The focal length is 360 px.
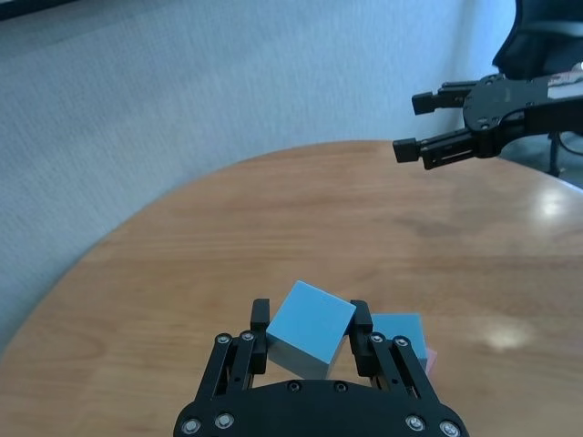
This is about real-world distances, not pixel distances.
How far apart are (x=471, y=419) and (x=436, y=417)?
0.163 meters

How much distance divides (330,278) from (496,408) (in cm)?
15.6

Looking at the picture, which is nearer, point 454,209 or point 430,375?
point 430,375

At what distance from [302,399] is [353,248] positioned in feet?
0.851

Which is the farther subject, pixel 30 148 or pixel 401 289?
pixel 30 148

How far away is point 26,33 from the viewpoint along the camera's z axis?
33.3cm

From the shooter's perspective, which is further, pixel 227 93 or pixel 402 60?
pixel 402 60

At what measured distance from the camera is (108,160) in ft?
1.403

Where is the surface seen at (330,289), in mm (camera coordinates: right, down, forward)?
(38, 61, 320)

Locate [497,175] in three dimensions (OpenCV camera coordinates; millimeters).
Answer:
(236, -53, 397)

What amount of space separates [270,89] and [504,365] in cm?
52.0

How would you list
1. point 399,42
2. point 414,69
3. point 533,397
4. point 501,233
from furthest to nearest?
point 414,69 → point 399,42 → point 501,233 → point 533,397

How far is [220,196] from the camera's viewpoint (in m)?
0.469

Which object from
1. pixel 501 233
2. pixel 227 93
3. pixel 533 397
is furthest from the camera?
pixel 227 93

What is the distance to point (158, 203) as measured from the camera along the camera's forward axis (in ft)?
1.583

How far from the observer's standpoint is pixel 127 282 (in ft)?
1.233

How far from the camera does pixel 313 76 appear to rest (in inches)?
27.24

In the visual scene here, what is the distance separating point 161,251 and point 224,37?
1.045 feet

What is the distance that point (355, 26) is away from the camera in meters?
0.758

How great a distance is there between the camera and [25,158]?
0.360m

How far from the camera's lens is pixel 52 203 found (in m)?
0.391

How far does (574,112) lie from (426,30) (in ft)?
3.232

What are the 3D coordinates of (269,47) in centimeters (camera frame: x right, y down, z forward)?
(-3.0, -28.4, 57.9)
